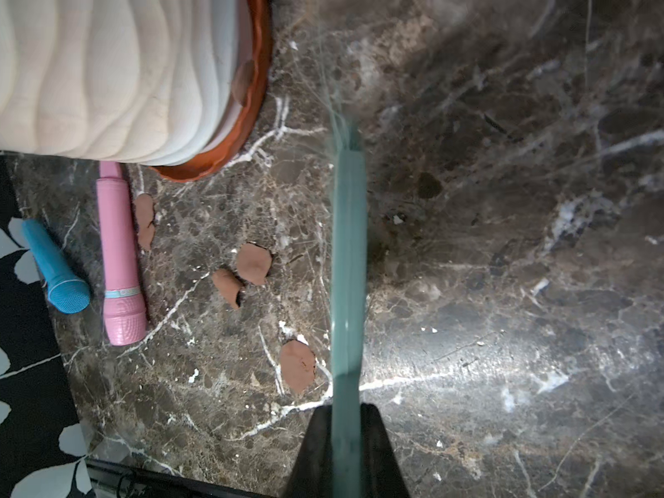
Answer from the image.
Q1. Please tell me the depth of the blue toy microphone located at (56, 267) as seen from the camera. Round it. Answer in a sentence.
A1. The depth of the blue toy microphone located at (56, 267) is 48 centimeters.

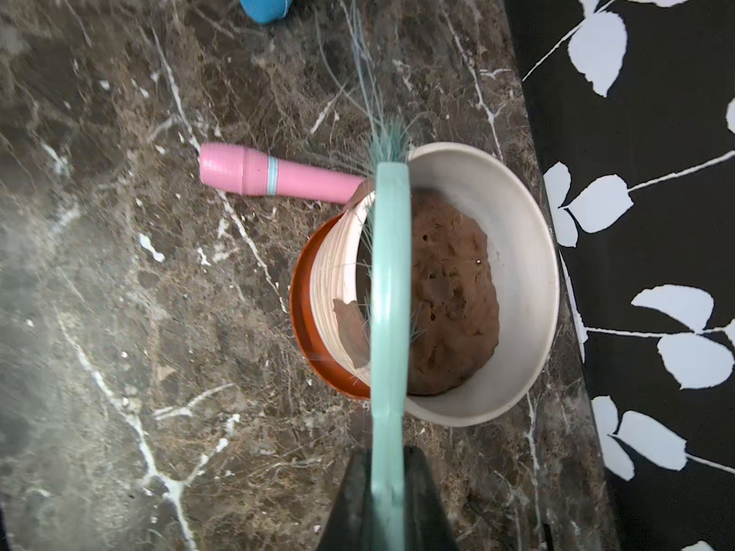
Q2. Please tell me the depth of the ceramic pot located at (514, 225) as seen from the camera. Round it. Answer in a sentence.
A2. The depth of the ceramic pot located at (514, 225) is 29 centimeters.

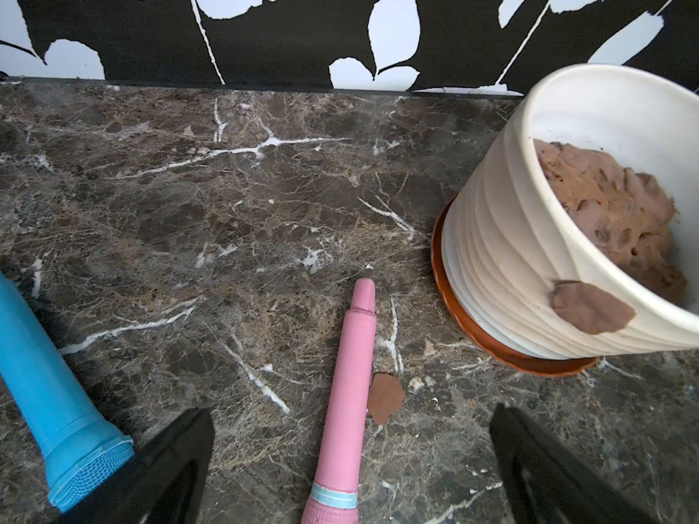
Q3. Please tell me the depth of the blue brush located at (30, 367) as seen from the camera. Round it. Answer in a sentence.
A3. The depth of the blue brush located at (30, 367) is 23 centimeters.

